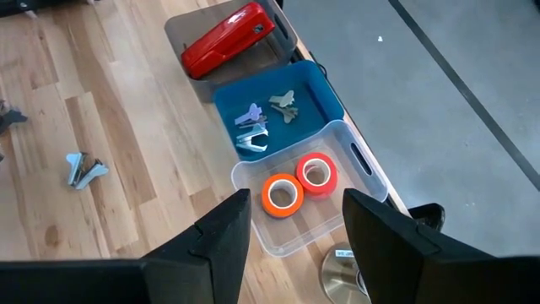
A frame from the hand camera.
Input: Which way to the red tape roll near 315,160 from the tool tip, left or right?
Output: Right.
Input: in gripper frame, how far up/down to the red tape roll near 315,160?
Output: 106 mm down.
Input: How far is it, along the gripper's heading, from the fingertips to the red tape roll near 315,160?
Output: 294 mm.
